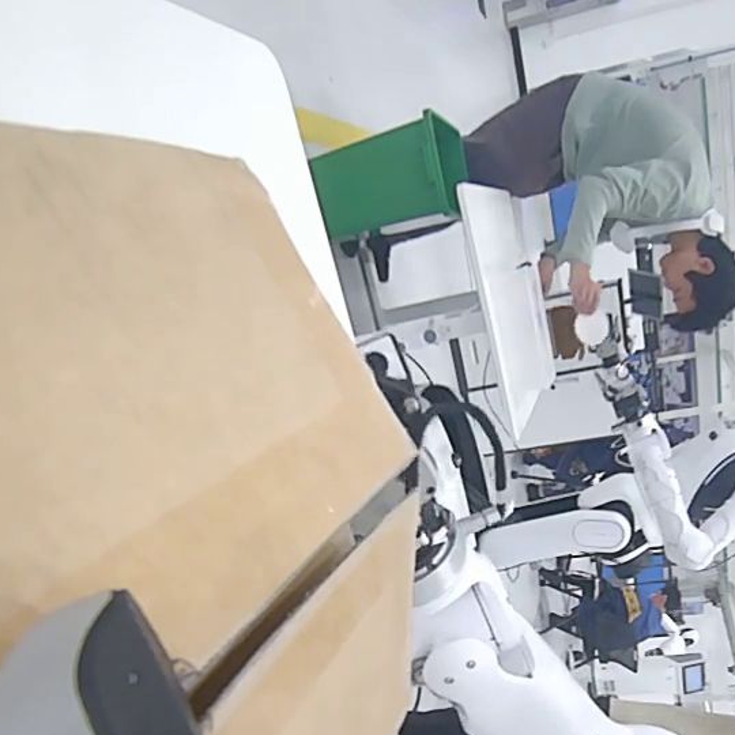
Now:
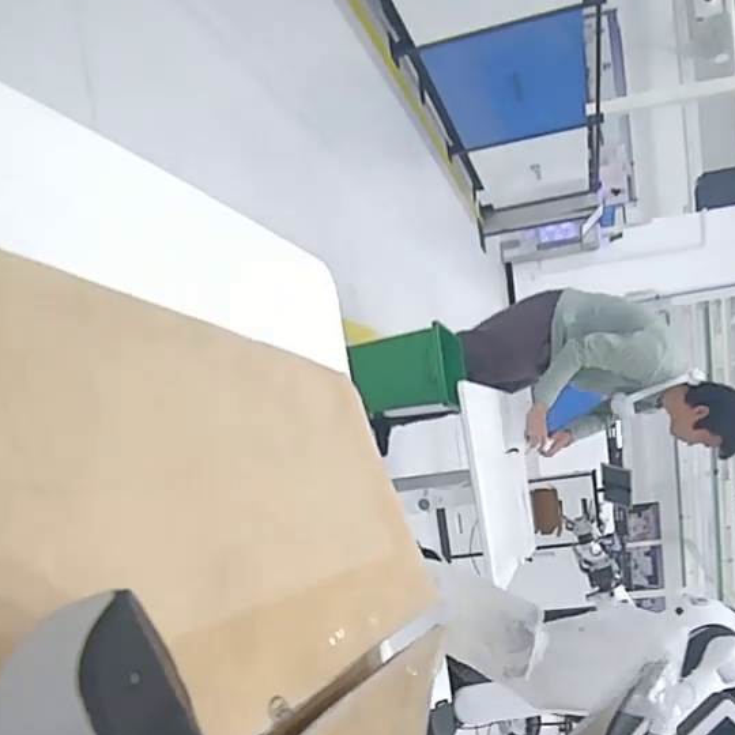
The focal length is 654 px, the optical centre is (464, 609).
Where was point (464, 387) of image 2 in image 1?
[466, 190]
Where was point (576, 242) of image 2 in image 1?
out of view
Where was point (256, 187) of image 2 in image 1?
out of view
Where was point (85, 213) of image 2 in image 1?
out of view
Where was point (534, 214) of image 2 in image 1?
out of view
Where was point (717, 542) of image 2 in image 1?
out of view
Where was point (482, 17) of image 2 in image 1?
out of view
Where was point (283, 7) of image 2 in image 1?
out of view
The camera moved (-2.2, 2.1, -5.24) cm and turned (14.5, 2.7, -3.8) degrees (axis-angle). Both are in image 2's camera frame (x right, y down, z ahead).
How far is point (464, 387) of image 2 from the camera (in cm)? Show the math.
Match in image 1: (466, 190)
Lens distortion: too large to triangulate
Estimated depth: about 170.6 cm
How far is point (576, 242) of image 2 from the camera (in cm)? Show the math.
Match in image 1: out of view, so can't triangulate
Estimated depth: about 537.3 cm
